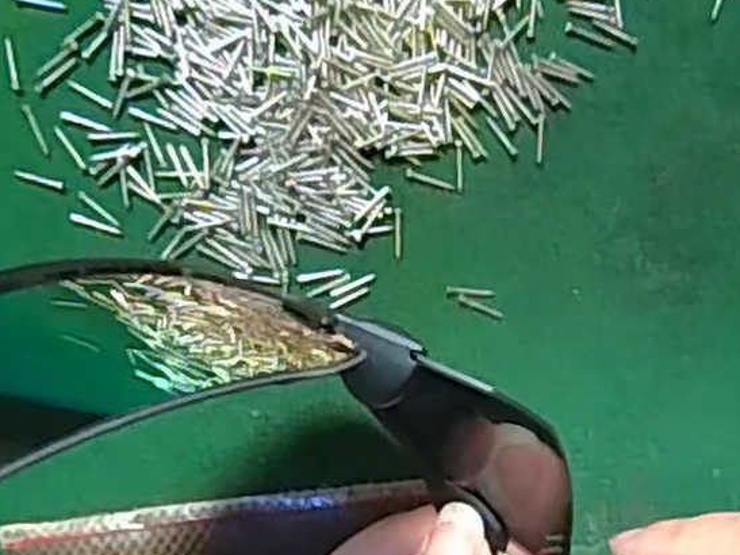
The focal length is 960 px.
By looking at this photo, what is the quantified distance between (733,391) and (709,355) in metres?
0.012

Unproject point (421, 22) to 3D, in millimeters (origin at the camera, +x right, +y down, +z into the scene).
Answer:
(13, -61, 237)

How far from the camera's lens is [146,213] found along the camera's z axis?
244mm

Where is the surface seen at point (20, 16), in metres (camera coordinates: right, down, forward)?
(-0.081, -0.061, 0.243)

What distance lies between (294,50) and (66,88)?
55 mm

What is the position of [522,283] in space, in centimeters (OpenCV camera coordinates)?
(3.9, 0.2, 24.2)

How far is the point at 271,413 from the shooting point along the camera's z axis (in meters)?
0.244

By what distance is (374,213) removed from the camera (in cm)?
24.1

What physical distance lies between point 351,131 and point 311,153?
0.036 ft

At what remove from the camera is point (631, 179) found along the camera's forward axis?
0.239 meters

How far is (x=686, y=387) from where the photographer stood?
0.789 feet

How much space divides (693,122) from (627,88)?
0.019m

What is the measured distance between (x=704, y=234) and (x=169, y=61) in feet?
0.454

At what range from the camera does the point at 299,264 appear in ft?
0.794

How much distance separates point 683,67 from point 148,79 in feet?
0.431

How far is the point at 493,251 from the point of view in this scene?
0.792ft

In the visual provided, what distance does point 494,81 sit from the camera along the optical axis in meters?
0.238

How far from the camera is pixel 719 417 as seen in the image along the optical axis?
240 millimetres
